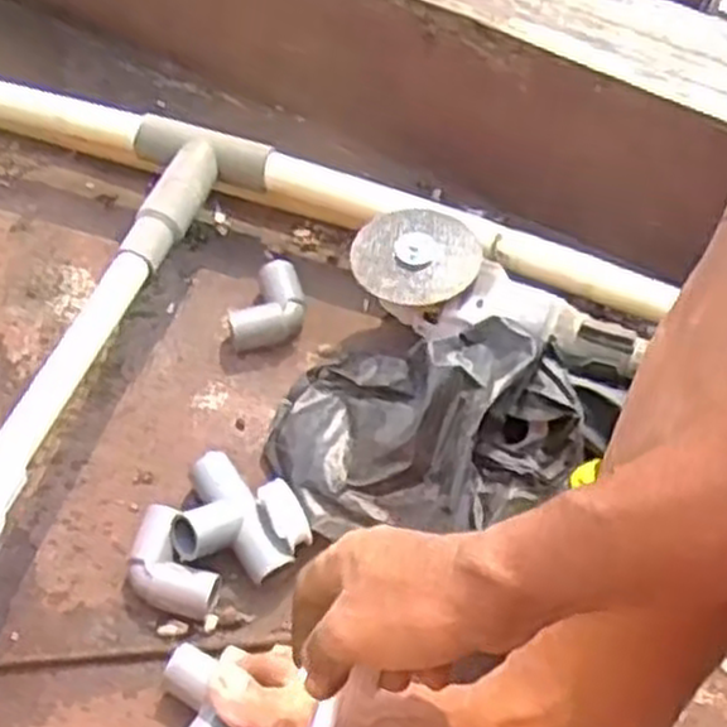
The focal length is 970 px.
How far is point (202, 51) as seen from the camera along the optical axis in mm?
955

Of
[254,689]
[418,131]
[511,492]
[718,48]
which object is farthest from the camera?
[418,131]

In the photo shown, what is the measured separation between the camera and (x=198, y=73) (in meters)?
0.97

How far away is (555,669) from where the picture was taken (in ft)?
1.68

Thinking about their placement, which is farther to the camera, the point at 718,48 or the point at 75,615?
the point at 718,48

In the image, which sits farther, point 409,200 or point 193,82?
point 193,82

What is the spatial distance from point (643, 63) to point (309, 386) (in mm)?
351

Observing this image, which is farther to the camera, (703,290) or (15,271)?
(15,271)

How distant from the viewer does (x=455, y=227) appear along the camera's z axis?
0.77 meters

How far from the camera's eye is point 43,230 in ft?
2.81

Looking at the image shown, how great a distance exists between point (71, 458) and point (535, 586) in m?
0.44

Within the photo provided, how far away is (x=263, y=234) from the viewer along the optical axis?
0.86 metres

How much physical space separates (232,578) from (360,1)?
477 mm

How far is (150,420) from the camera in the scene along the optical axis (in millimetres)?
749

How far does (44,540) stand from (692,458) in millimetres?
496

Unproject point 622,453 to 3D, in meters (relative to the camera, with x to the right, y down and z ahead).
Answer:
(0.132, 0.046, 0.498)

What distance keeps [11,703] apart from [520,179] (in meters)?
0.59

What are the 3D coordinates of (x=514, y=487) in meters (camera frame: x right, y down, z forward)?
(0.102, 0.084, 0.656)

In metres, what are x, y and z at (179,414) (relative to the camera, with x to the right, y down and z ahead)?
(-0.145, 0.040, 0.757)

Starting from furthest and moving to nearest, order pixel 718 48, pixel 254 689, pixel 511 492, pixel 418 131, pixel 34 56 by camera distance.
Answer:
pixel 34 56 > pixel 418 131 > pixel 718 48 > pixel 511 492 > pixel 254 689

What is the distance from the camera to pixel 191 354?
31.04 inches

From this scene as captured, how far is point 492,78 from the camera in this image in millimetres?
801

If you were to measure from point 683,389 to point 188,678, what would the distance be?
1.167 ft
